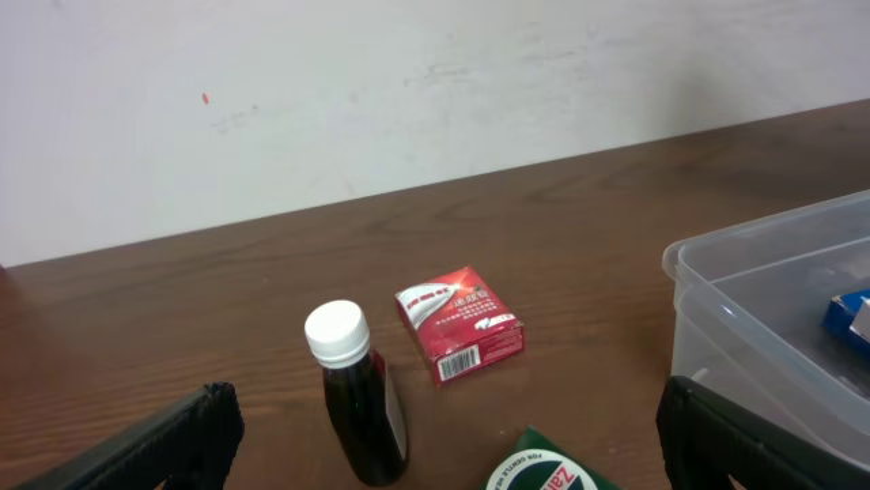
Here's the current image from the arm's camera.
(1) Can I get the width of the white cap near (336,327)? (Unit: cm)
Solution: Roughly 3 cm
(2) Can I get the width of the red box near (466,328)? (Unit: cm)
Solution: Roughly 7 cm
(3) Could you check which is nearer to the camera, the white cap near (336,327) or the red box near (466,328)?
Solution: The white cap
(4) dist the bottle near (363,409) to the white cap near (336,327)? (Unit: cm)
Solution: Roughly 5 cm
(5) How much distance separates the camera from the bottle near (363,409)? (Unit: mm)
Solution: Roughly 231 mm
